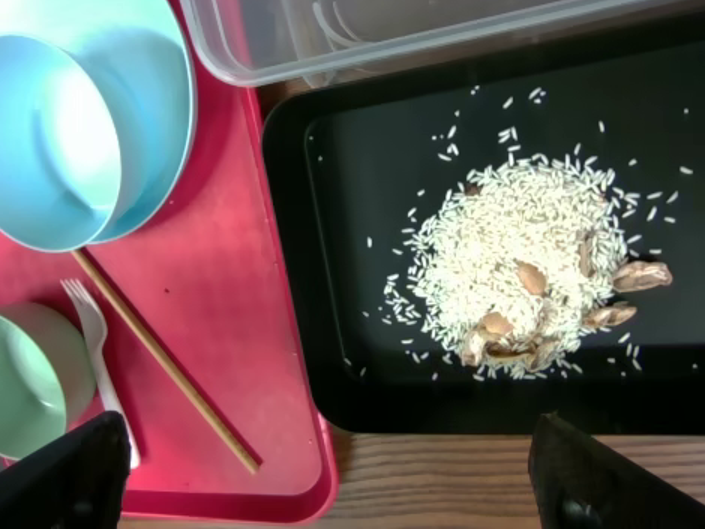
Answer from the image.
Does aligning the hand with the thin wooden chopstick involve moving right? Return JSON.
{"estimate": false}
Does aligning the hand with the pale green bowl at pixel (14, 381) involve moving right? Return JSON.
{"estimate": false}
Does aligning the hand with the red tray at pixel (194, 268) involve moving right? Return JSON.
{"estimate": false}
how far away is the pale green bowl from the camera in this shot
I need it in centimetres. Return JSON.
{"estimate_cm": 38.8}
